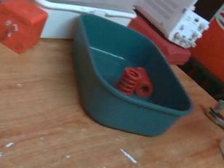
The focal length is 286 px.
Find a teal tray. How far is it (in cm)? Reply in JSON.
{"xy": [127, 115], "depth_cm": 37.6}
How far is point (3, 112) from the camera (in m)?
0.337
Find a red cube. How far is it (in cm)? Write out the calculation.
Position in the image: (18, 24)
Edge pixels: (9, 49), (26, 0)
Apparent size = √((26 − 9)² + (49 − 0)²) = 52 px
Real size ≈ 8.2 cm
Distance from the camera = focal length × real size / apparent size = 286 × 8.2 / 52 = 45.1 cm
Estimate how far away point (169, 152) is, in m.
0.419
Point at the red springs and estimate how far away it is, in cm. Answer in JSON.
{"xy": [133, 81], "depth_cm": 42.9}
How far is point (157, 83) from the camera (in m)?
0.495
